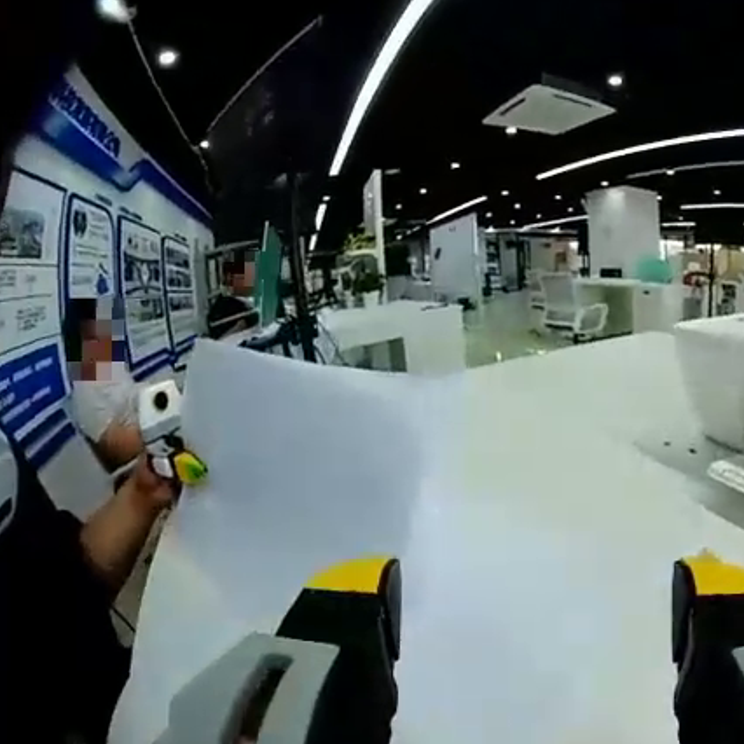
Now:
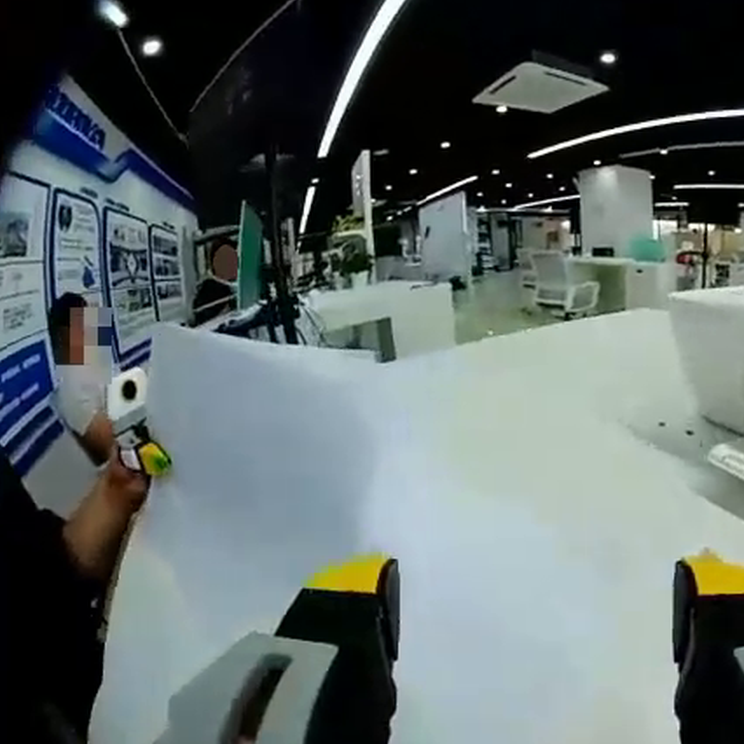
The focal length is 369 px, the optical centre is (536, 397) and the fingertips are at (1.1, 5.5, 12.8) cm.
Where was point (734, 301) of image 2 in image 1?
[737, 330]
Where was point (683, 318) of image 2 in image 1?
[688, 346]
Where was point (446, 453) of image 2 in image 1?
[468, 469]
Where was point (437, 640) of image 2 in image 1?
[443, 645]
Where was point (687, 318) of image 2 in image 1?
[691, 347]
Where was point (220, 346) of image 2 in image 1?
[252, 361]
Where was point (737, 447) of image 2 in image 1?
[736, 463]
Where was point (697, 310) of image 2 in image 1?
[701, 339]
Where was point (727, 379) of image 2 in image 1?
[728, 402]
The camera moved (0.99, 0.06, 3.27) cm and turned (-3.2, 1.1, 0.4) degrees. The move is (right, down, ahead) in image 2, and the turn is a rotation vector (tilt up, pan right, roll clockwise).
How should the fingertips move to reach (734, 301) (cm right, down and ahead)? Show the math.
In image 1: (737, 330)
Lens distortion: too large to triangulate
Depth ≈ 28.0 cm
Right of the camera ≈ 17.3 cm
Down from the camera ≈ -8.4 cm
Offset = (right, down, depth) − fingertips = (17.3, -8.4, 28.0) − (1.1, 5.5, 12.8) = (16.2, -13.9, 15.2) cm
Between the fingers? no
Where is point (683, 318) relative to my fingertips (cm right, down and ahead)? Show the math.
In image 1: (688, 346)
Lens distortion: small
Without the rotation = (688, 346) rotated by (3.2, -1.1, -0.4) degrees = (681, 324)
Shift in y = 324 − 318 = 6 px, too small to triangulate
Depth ≈ 31.5 cm
Right of the camera ≈ 13.6 cm
Down from the camera ≈ -7.3 cm
Offset = (right, down, depth) − fingertips = (13.6, -7.3, 31.5) − (1.1, 5.5, 12.8) = (12.5, -12.8, 18.7) cm
Between the fingers? no
